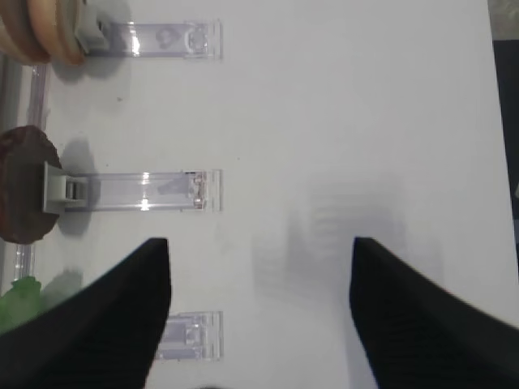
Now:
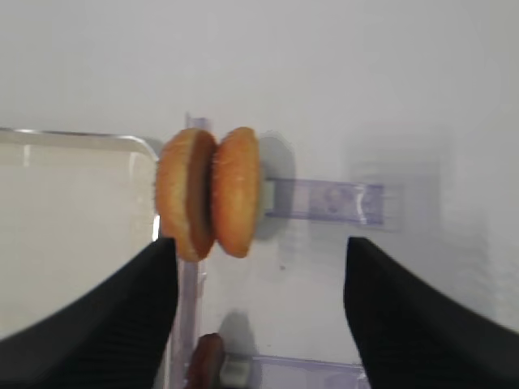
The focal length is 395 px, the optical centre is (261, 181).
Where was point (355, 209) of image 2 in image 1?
[183, 44]
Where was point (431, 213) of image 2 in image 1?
[247, 46]
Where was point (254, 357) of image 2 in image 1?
[93, 176]
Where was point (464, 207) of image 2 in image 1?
[272, 40]
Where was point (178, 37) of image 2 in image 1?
out of view
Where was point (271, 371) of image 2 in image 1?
[111, 188]
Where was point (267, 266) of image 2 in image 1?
[106, 98]
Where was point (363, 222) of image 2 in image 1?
[190, 56]
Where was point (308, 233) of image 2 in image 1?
[142, 68]
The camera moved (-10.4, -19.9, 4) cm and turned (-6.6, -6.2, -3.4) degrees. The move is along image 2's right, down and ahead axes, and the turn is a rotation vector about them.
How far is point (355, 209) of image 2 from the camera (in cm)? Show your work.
In image 1: (183, 44)
Lens distortion: small
Without the rotation = (183, 44) rotated by (6.6, 6.2, 3.4) degrees = (234, -10)
Parallax in y = -10 - 209 = -219 px
Pixels from centre = -10 - 181 = -191 px
Depth = (focal length × move down - pixels from centre × move ahead) / parallax = (395 × (-19.9) - (-191) × 4) / (-219) = (-7860.5 - (-764)) / (-219) = -7096.5 / (-219) = 32.4 cm
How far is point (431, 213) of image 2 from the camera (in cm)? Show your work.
In image 1: (247, 46)
Lens distortion: small
Without the rotation = (247, 46) rotated by (6.6, 6.2, 3.4) degrees = (300, -7)
Parallax in y = -7 - 213 = -220 px
Pixels from centre = -7 - 181 = -188 px
Depth = (focal length × move down - pixels from centre × move ahead) / parallax = (395 × (-19.9) - (-188) × 4) / (-220) = (-7860.5 - (-752)) / (-220) = -7108.5 / (-220) = 32.3 cm
